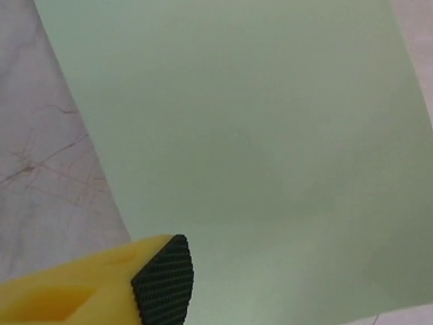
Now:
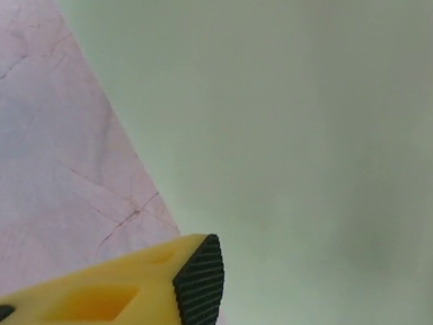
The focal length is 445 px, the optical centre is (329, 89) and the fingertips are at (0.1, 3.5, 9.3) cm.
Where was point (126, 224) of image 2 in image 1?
[7, 183]
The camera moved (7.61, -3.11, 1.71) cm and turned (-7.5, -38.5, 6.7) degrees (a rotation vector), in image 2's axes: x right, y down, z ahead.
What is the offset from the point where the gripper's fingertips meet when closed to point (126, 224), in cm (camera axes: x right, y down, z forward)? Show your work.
Same point in image 1: (7, 183)
Lens distortion: small
Without the rotation = (7, 183) rotated by (7.5, 38.5, -6.7) degrees = (358, 124)
Disparity in x = 358 - 126 = 232 px
Pixels from centre = 358 - 329 = 29 px
Depth = (focal length * move right - pixels from centre * move ahead) / disparity = (445 * 7.61 - 29 * 1.71) / 232 = (3386.45 - 49.59) / 232 = 3336.86 / 232 = 14.4 cm
Right of the camera = (x - centre x) * depth / focal length = (126 - 329) * 14.4 / 445 = -6.6 cm
Down from the camera = (y - centre y) * depth / focal length = (224 - 89) * 14.4 / 445 = 4.4 cm
From the fingertips = (right, down, depth) - fingertips = (-6.6, 4.4, 14.4) - (0.1, 3.5, 9.3) = (-6.7, 0.9, 5.1) cm
Is that point where the fingertips would close? no
